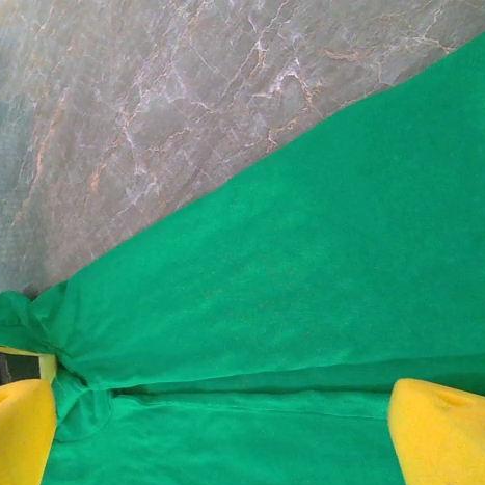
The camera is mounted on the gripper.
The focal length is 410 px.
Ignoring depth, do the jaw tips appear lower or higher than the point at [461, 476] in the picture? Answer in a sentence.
In the picture, the jaw tips appear higher than the point at [461, 476].
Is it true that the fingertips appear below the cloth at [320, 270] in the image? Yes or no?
Yes.
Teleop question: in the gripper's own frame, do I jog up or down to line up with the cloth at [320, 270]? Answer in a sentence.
It's down in the gripper's frame.
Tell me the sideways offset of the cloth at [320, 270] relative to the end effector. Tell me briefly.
5.4 cm to the right or so.
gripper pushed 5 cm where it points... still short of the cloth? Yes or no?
Yes
